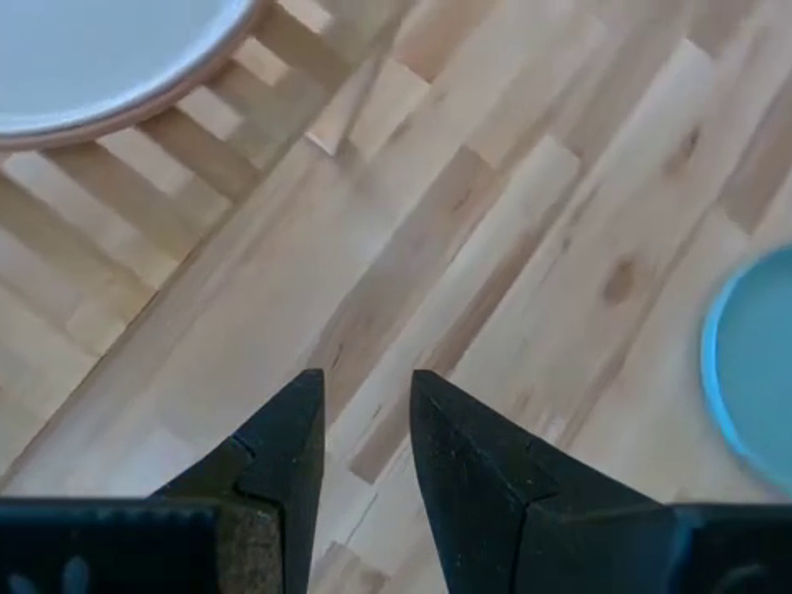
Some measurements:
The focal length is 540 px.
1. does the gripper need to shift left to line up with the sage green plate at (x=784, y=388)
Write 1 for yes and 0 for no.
0
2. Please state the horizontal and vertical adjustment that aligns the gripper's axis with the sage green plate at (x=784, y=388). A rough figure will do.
33 cm right, 14 cm down
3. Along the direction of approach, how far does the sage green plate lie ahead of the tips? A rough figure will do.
25 cm
